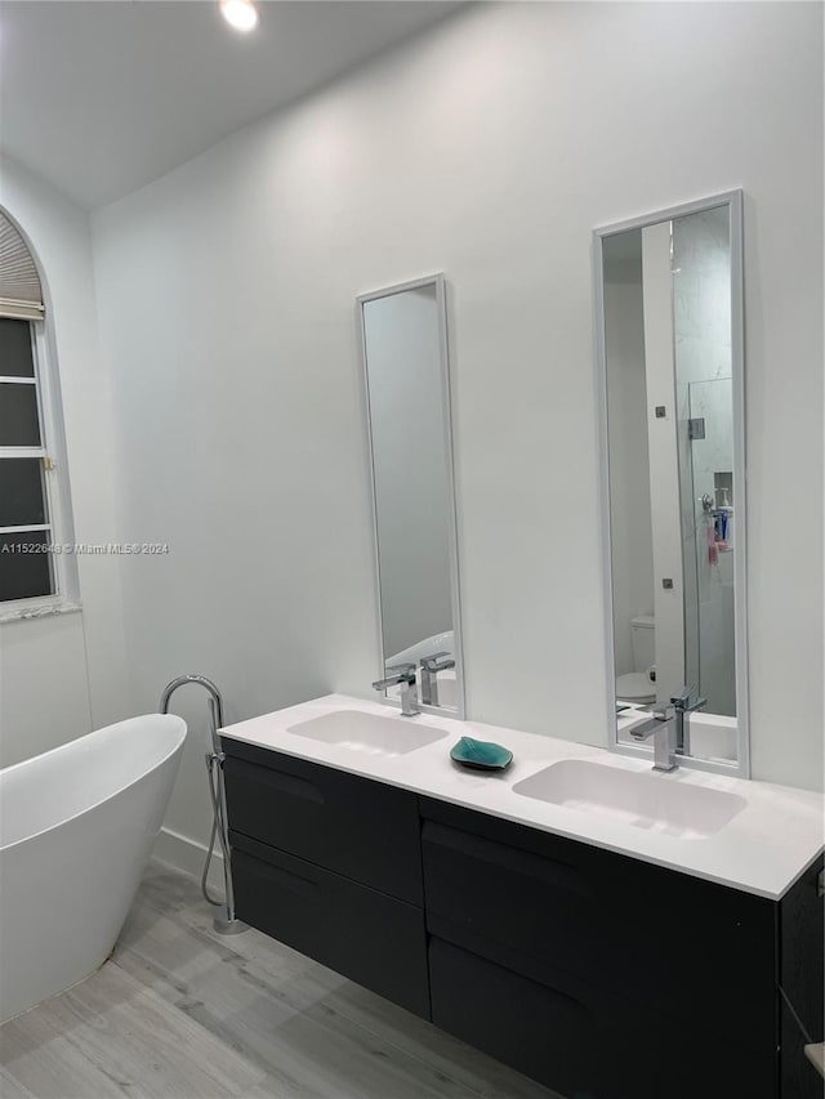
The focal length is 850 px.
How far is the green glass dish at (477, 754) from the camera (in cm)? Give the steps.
Edges: (451, 748), (512, 762)
Actual size ≈ 14.6 cm
Size in pixels = √((512 - 451)² + (762 - 748)²) = 63 px
Depth = focal length · actual size / size in pixels = 850 · 14.6 / 63 = 197.0 cm
